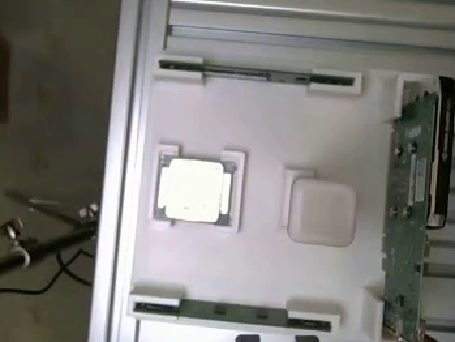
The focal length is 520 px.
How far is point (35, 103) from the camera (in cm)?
125.9
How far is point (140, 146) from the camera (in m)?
0.38
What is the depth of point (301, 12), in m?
0.39
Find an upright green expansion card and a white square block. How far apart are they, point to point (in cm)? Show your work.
Upright green expansion card: at (417, 217), depth ≈ 30.3 cm
White square block: at (320, 212), depth ≈ 22.8 cm
Difference across the image ≈ 7.0 cm
Depth difference = 30.3 - 22.8 = 7.5 cm
Straight-line distance = √(difference across the image² + depth difference²) = √(7.0² + 7.5²) = 10.3 cm
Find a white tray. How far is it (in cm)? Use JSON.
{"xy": [253, 145], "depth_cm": 37.1}
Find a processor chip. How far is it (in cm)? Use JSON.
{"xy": [193, 189], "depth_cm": 35.9}
